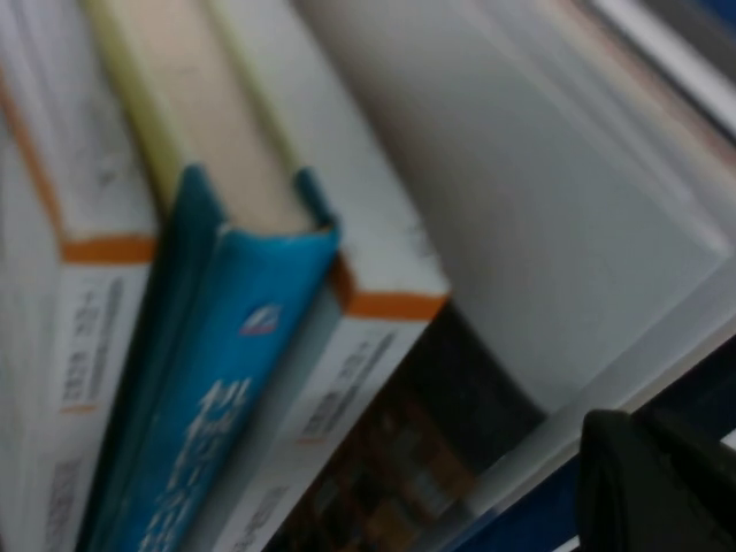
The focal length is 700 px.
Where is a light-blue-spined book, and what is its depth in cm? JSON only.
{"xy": [248, 244], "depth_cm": 9.7}
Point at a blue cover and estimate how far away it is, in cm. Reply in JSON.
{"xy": [231, 292], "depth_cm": 10.3}
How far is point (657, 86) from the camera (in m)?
0.134
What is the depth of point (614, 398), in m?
0.131
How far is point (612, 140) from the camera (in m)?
0.114
